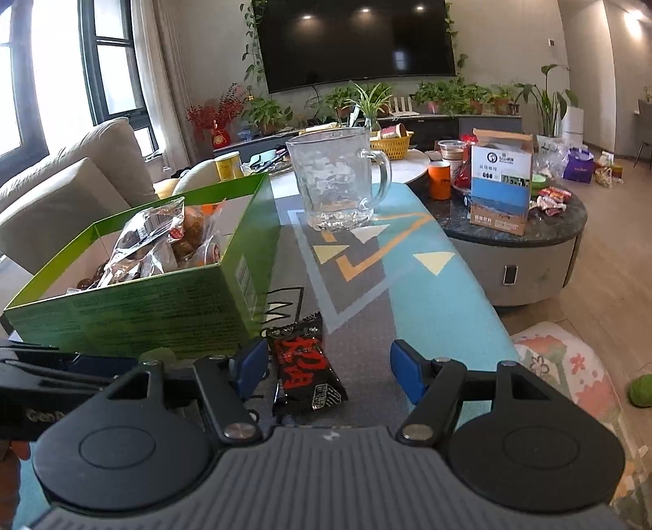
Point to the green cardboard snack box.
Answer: (163, 310)
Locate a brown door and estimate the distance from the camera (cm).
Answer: Not in the image
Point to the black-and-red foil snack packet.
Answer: (307, 364)
